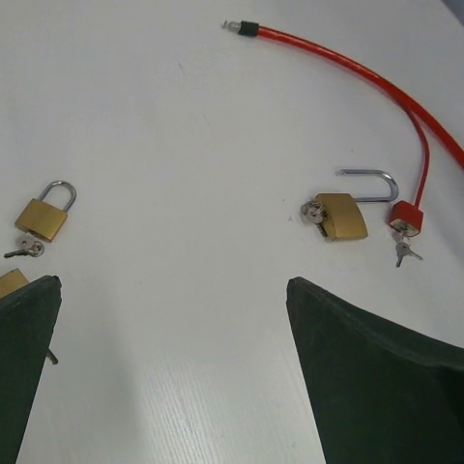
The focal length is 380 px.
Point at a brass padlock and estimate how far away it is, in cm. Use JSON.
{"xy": [42, 219], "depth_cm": 34.5}
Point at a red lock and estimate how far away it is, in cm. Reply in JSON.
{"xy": [405, 217], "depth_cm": 43.3}
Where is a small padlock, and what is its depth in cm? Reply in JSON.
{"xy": [14, 279], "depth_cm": 32.0}
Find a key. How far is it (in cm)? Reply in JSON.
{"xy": [403, 248], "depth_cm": 43.3}
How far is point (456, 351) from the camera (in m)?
0.08
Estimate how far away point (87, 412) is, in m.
0.30
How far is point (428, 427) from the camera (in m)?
0.07
